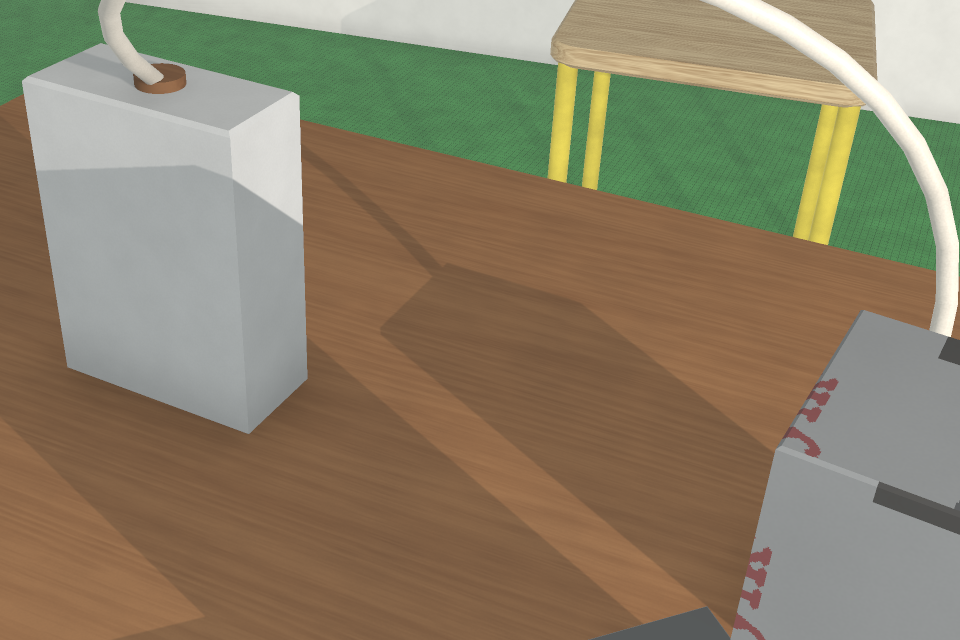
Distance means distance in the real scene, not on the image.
Distance (the point at x=35, y=608, the point at x=929, y=632): 356 mm.
the point at x=294, y=379 depth estimate: 595 mm.
range to the point at x=917, y=352: 265 mm.
farther from lens, the point at x=138, y=38 or the point at x=929, y=632: The point at x=138, y=38.
depth of the point at x=35, y=608: 477 mm.
nearer to lens (the point at x=759, y=201 / the point at x=354, y=384): The point at x=354, y=384.
measured distance the point at x=138, y=38 to the point at x=294, y=379: 2453 mm.
true distance the point at x=917, y=352 to the point at x=759, y=201: 2116 mm.
